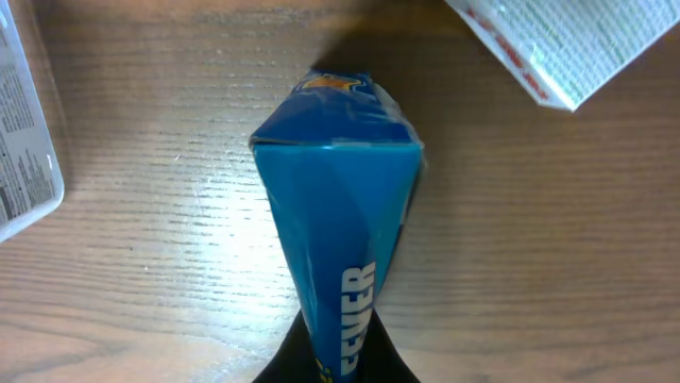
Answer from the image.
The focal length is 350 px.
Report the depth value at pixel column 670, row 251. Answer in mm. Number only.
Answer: 163
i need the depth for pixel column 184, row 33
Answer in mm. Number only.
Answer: 138
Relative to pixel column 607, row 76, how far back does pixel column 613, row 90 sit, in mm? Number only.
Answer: 29
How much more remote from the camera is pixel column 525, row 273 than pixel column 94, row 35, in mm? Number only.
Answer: 31
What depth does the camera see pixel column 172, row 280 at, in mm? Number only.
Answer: 186
